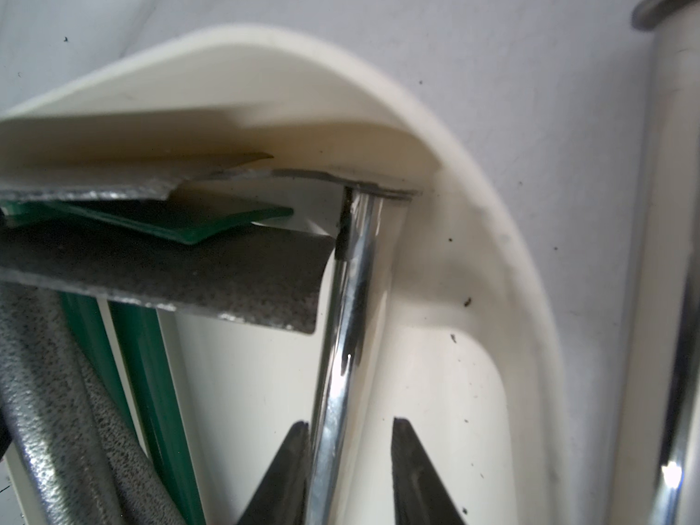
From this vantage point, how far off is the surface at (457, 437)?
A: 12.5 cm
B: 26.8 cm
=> A
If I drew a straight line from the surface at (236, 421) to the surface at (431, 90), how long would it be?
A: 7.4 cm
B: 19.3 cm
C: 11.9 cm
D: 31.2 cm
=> B
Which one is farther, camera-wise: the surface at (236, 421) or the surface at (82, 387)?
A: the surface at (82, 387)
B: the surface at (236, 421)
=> B
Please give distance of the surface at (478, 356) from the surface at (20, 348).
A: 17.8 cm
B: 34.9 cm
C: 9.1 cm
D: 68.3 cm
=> A
